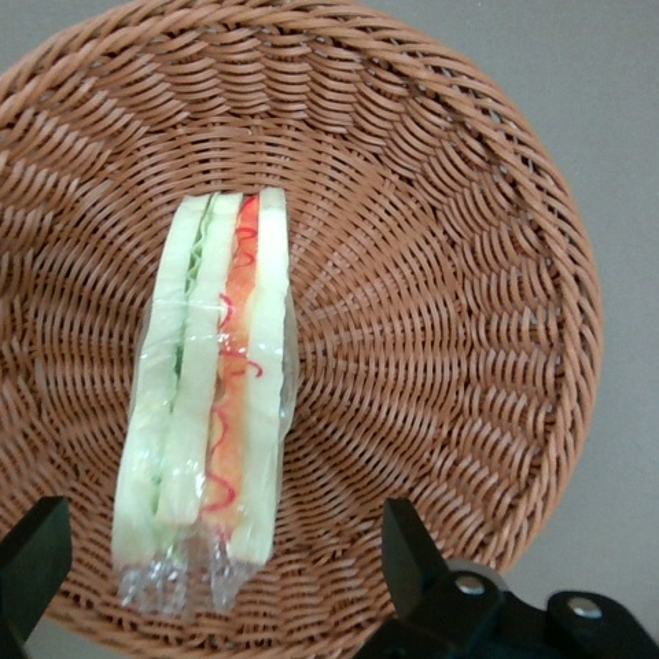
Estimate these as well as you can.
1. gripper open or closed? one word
open
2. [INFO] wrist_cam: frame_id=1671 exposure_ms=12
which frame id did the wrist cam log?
1671
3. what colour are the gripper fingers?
black
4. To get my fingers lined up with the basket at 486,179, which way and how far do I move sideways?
right by 10.3 cm
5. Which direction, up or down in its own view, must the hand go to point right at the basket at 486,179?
up
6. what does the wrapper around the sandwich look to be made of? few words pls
clear plastic
